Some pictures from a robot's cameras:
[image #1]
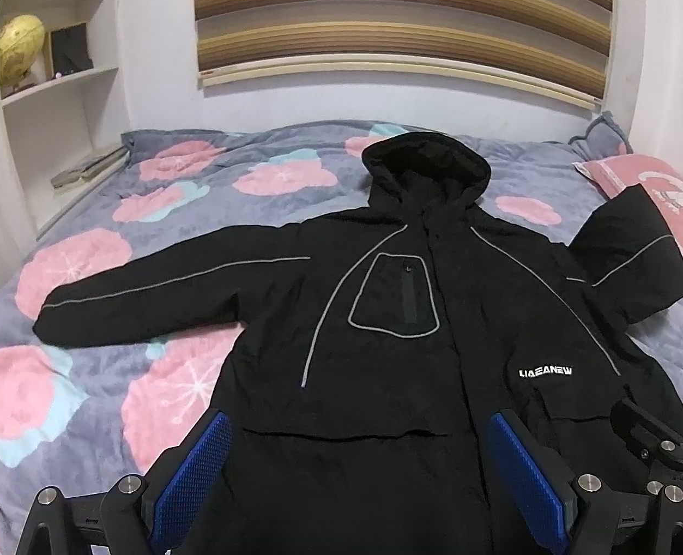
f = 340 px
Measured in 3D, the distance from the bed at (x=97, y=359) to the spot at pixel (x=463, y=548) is 45.4 centimetres.
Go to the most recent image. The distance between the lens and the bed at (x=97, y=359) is 34.5 centimetres.
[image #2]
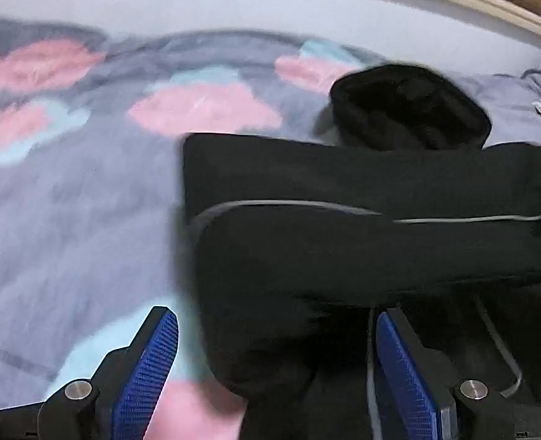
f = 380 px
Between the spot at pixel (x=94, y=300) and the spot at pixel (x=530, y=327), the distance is 38.9 centimetres.
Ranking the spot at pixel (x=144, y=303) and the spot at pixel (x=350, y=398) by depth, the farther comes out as the spot at pixel (x=144, y=303).
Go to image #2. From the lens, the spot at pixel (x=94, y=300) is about 27.9 centimetres away.
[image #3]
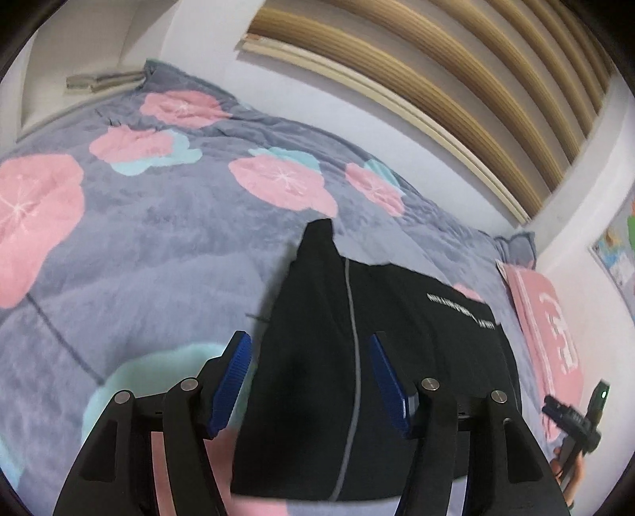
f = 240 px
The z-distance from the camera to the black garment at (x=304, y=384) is 17.4 centimetres.
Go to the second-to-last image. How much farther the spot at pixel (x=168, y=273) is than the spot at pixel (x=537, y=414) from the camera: 25.3 centimetres.
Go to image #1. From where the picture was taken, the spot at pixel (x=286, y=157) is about 84.8 centimetres away.
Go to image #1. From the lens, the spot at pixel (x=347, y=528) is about 18.9 centimetres away.
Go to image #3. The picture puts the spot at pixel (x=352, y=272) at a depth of 29.3 centimetres.
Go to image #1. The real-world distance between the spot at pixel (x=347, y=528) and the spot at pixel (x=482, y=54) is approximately 115.5 centimetres.
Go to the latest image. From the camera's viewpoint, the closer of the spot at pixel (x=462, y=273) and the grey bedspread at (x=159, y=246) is the grey bedspread at (x=159, y=246).
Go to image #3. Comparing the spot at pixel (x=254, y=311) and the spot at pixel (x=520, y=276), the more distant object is the spot at pixel (x=520, y=276).
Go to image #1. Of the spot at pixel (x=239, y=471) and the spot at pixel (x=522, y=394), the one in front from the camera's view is the spot at pixel (x=239, y=471).
